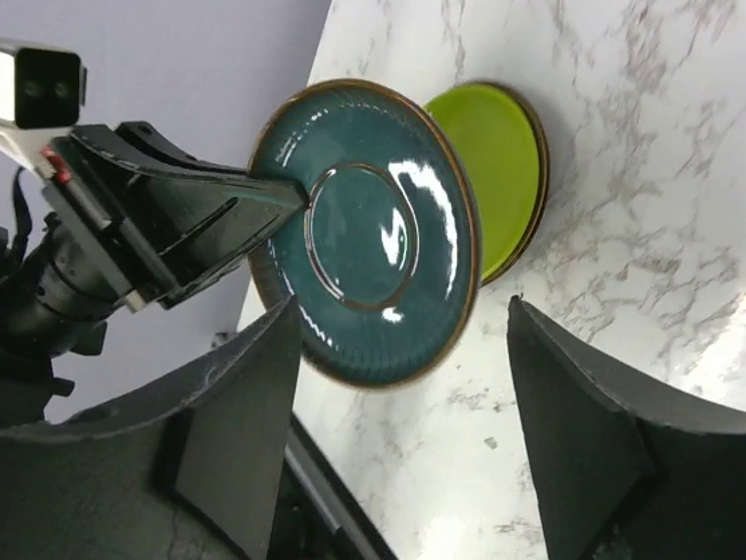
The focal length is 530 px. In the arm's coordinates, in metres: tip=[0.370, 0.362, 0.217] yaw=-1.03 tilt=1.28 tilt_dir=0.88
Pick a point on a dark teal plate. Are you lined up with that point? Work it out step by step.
Dark teal plate: pixel (379, 261)
Where the gripper would land if lowered vertically: (679, 341)
Error right in the image ≈ -0.072 m
Error up in the image ≈ 0.034 m
Image right, in the arm's axes = (cos(yaw), sin(yaw)) = (cos(-1.03), sin(-1.03)) = (0.515, -0.857)
Image up, in the arm's axes = (-sin(yaw), cos(yaw)) = (0.857, 0.515)
Move = error right * image right + error up * image up = -0.072 * (0.515, -0.857) + 0.034 * (0.857, 0.515) = (-0.008, 0.079) m
Goal = tip + move = (0.370, 0.362) + (-0.008, 0.079) = (0.362, 0.441) m
Distance to move = sqrt((-0.008)^2 + 0.079^2) = 0.079 m
Lined up (within 0.02 m)? 0.079 >= 0.02, so no
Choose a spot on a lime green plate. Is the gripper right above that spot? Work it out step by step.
Lime green plate: pixel (492, 125)
Where the gripper would land if lowered vertically: (679, 341)
Error right in the image ≈ -0.098 m
Error up in the image ≈ 0.156 m
Image right, in the arm's axes = (cos(yaw), sin(yaw)) = (cos(-1.03), sin(-1.03)) = (0.515, -0.857)
Image up, in the arm's axes = (-sin(yaw), cos(yaw)) = (0.857, 0.515)
Move = error right * image right + error up * image up = -0.098 * (0.515, -0.857) + 0.156 * (0.857, 0.515) = (0.083, 0.164) m
Goal = tip + move = (0.370, 0.362) + (0.083, 0.164) = (0.453, 0.526) m
Distance to move = sqrt(0.083^2 + 0.164^2) = 0.184 m
Lined up (within 0.02 m)? 0.184 >= 0.02, so no
